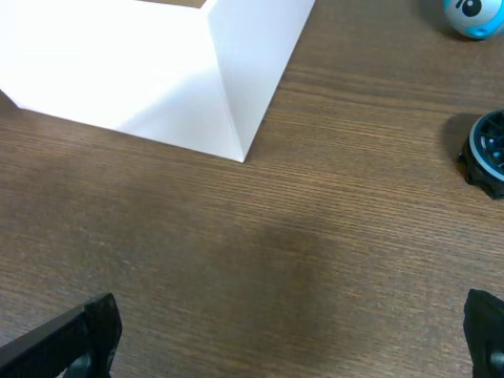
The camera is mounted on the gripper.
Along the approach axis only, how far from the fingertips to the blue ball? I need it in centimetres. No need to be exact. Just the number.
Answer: 19
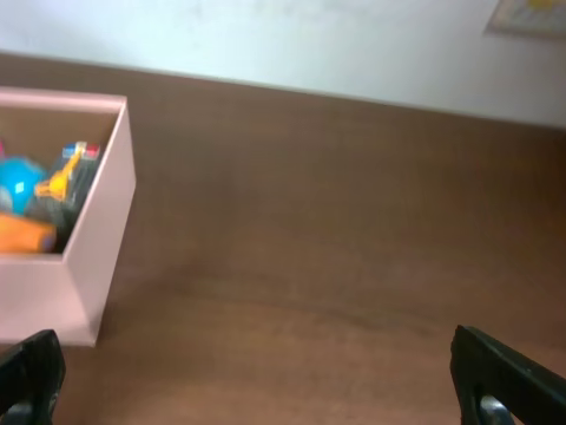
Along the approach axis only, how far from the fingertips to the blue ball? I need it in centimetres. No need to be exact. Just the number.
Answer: 24
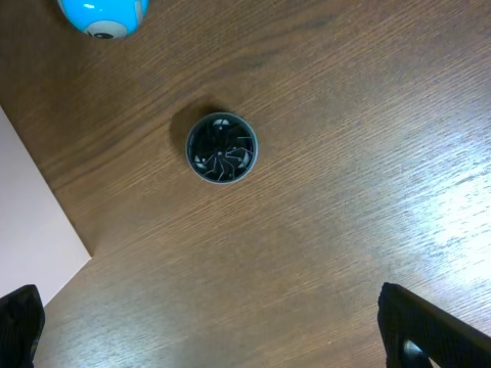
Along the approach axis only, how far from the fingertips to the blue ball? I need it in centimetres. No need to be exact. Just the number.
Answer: 15
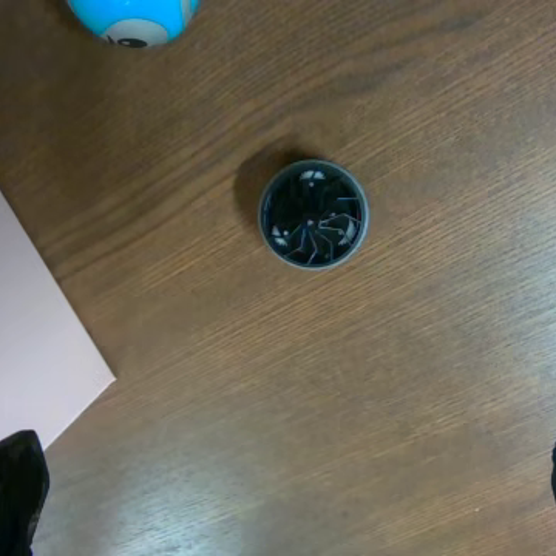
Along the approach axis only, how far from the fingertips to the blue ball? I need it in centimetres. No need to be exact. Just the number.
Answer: 16
